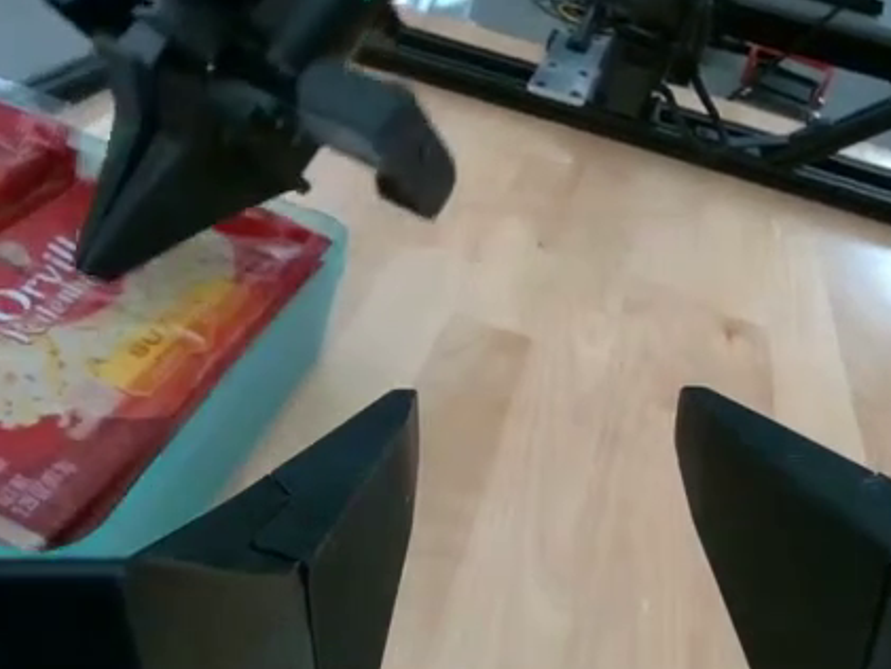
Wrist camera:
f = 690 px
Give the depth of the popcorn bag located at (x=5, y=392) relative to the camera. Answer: Around 21.8 centimetres.
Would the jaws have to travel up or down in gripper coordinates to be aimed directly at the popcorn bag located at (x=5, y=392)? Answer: Down.
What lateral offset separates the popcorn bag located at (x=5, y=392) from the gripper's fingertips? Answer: Left: 16.5 centimetres.
